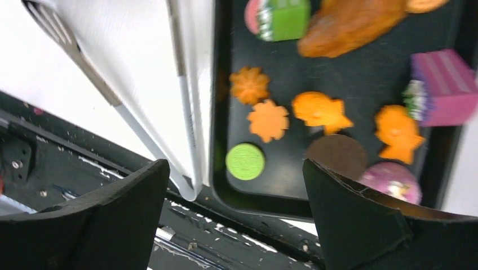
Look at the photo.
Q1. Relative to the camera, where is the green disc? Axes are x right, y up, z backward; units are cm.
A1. (0.8, -2.5, -28.1)

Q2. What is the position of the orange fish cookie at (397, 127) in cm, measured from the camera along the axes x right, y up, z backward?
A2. (15.7, 0.8, -23.8)

